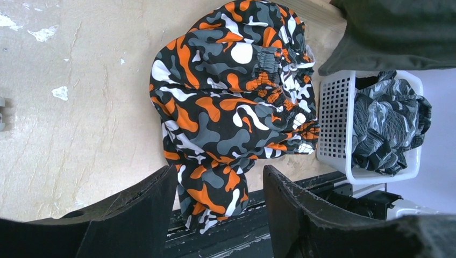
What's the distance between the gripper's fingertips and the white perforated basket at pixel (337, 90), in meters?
0.422 m
